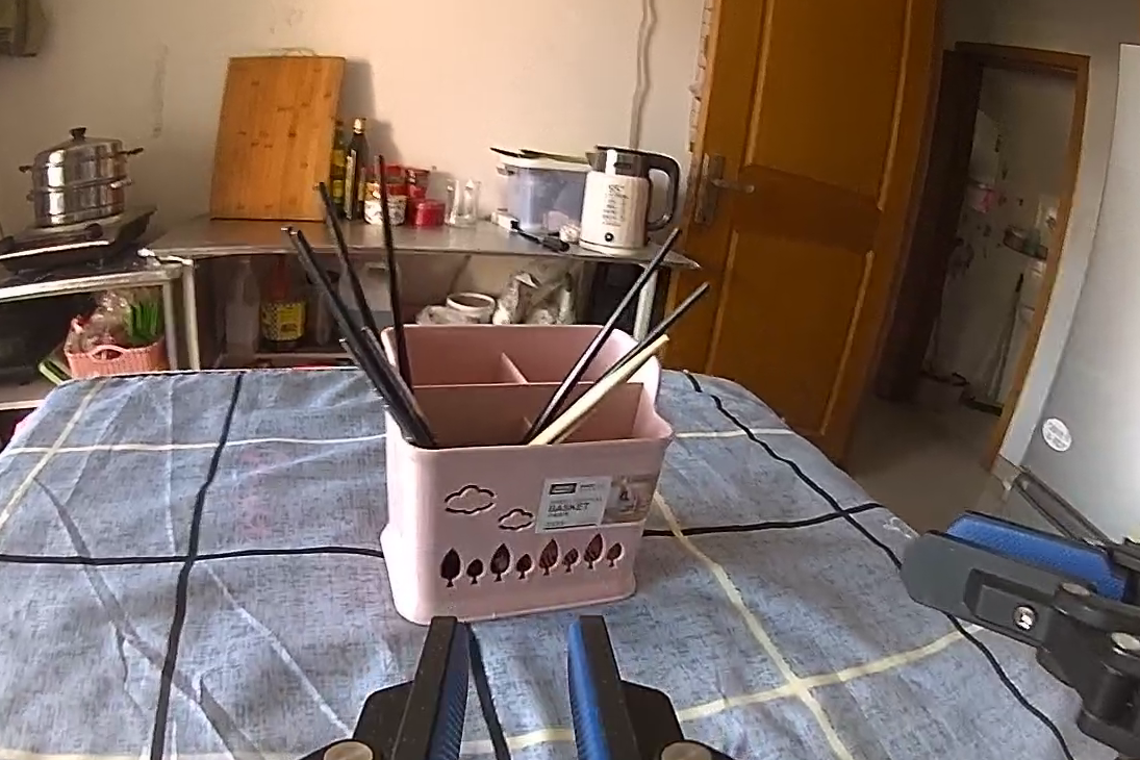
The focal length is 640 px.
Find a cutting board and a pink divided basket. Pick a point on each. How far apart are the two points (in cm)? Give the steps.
Cutting board: at (279, 104), depth ≈ 134.5 cm
Pink divided basket: at (499, 528), depth ≈ 34.0 cm
Gap across the image ≈ 113.0 cm
Depth gap = 134.5 - 34.0 = 100.5 cm
Straight-line distance = √(gap across the image² + depth gap²) = √(113.0² + 100.5²) = 151.2 cm
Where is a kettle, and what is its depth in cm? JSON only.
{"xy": [621, 175], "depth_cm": 127.8}
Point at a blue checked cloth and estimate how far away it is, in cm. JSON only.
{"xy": [157, 593], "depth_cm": 33.1}
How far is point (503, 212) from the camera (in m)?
1.62
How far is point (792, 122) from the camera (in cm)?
137.9
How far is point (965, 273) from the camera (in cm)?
286.4
